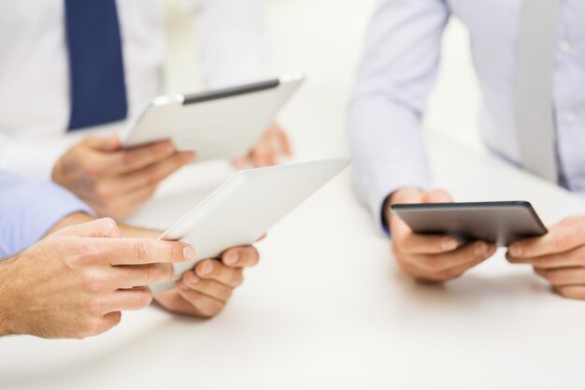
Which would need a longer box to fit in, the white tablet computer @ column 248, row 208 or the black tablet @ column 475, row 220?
When the white tablet computer @ column 248, row 208 is compared to the black tablet @ column 475, row 220, the one with the greater longest dimension is the white tablet computer.
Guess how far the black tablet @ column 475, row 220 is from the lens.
The black tablet @ column 475, row 220 has a depth from the camera of 123 cm.
